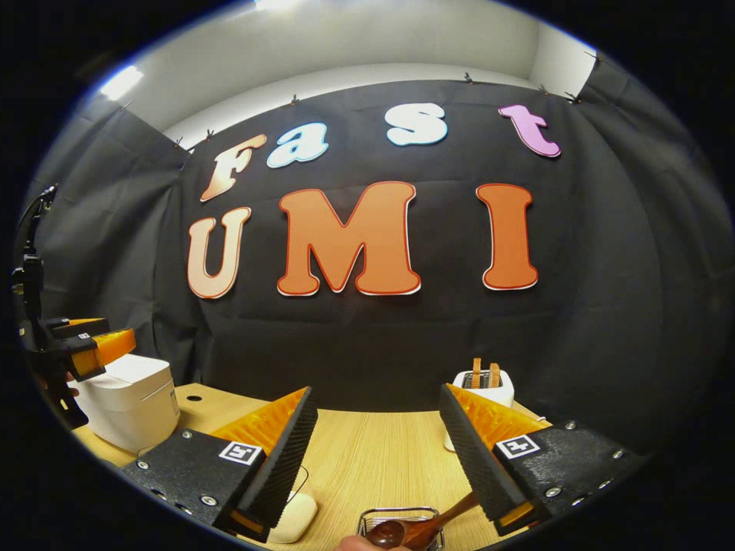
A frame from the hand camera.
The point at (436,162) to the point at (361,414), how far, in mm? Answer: about 887mm
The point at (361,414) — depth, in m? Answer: about 0.633m
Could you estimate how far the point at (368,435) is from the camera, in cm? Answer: about 49.7cm
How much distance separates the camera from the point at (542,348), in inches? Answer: about 21.8in
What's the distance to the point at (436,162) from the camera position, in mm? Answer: about 640mm
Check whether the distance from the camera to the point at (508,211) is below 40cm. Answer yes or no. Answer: no
